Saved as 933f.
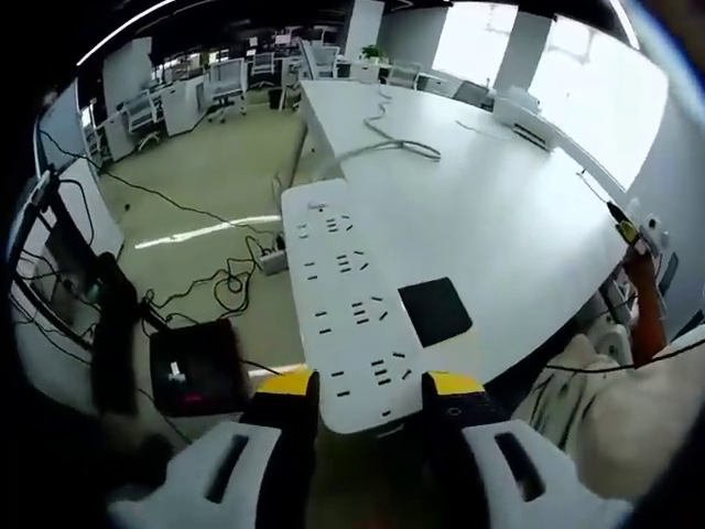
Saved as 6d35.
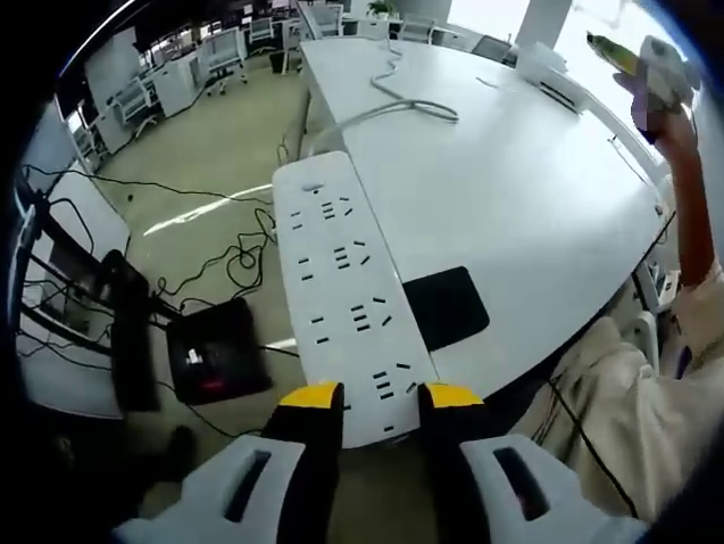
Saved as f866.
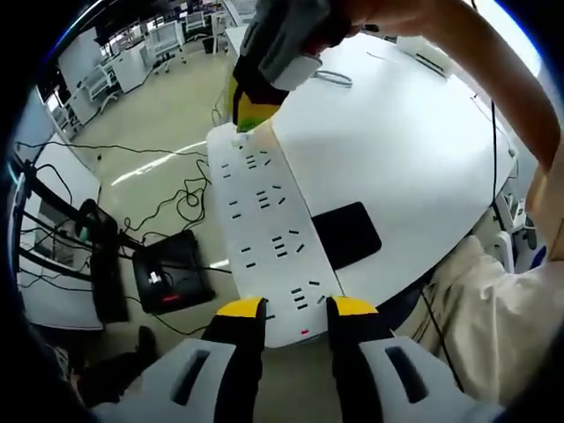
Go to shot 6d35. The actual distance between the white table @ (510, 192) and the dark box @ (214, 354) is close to 39.2 inches.
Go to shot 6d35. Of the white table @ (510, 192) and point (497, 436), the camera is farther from the white table @ (510, 192).
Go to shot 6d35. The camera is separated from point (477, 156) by 9.7 inches.
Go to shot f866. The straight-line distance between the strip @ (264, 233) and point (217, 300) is 32.7 inches.
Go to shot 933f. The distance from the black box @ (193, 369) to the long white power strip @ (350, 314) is 34.9 inches.
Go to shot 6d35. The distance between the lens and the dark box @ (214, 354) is 29.6 inches.
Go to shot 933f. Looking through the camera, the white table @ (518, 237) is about 10.4 inches away.
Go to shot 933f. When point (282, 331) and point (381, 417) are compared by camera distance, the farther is point (282, 331).
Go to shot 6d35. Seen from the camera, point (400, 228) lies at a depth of 7.4 inches.
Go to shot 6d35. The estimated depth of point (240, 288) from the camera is 36.9 inches.
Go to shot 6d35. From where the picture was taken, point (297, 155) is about 38.9 inches away.
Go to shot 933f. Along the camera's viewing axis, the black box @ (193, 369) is 24.9 inches out.
